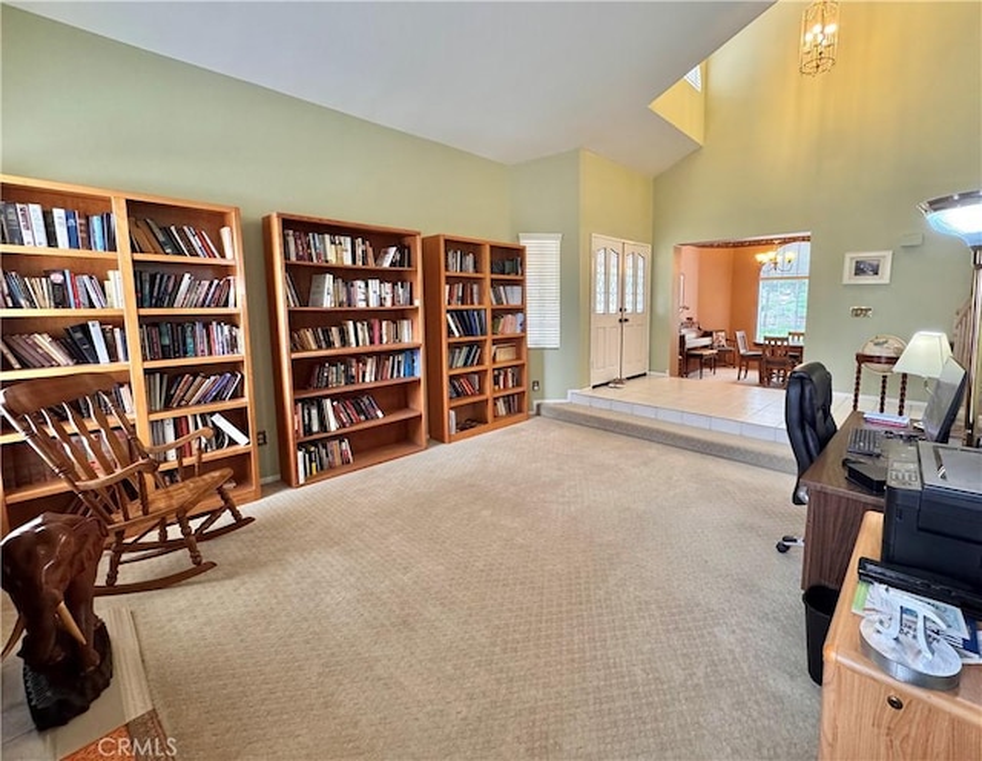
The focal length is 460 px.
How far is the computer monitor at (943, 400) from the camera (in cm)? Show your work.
Endpoints: (958, 362), (929, 441)
Real span: about 33.1 cm
Span in pixels = sqrt((958 - 929)^2 + (441 - 362)^2) = 84 px
Distance = focal length * real span / span in pixels = 460 * 33.1 / 84 = 181.3 cm
